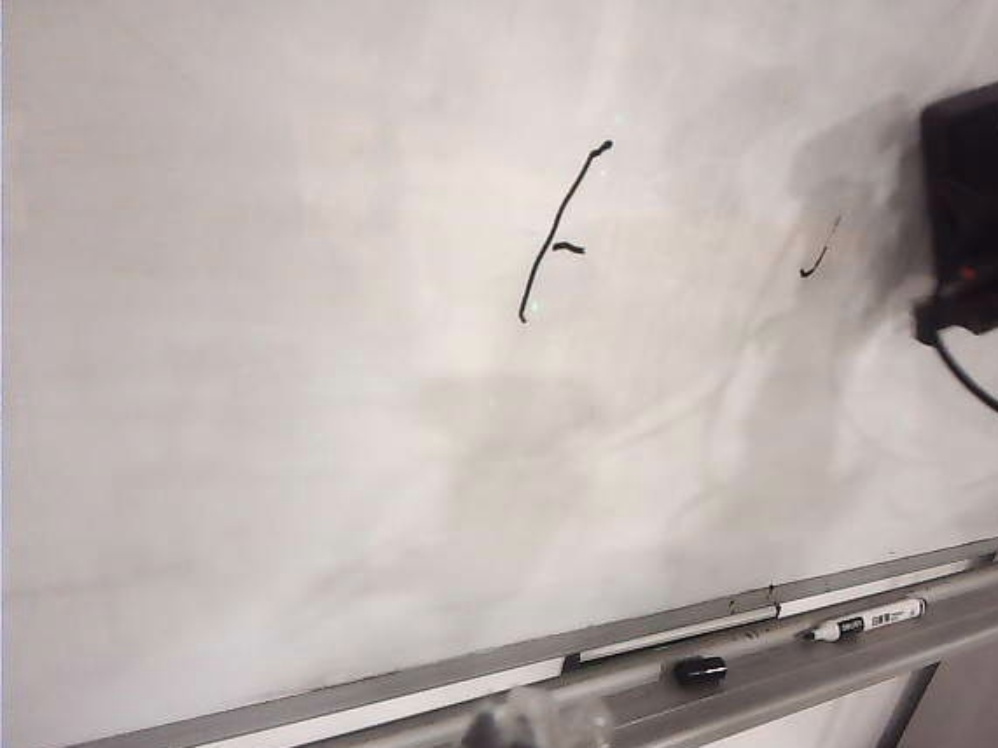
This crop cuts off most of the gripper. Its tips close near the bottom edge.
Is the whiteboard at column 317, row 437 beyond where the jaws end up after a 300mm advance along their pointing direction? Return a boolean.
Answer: False
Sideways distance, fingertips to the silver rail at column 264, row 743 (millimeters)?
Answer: Left 147mm.
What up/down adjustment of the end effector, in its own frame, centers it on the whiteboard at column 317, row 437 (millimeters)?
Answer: Down 89mm.
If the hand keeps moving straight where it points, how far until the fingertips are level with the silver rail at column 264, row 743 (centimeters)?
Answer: 20.5cm.
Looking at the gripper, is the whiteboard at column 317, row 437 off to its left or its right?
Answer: Left.
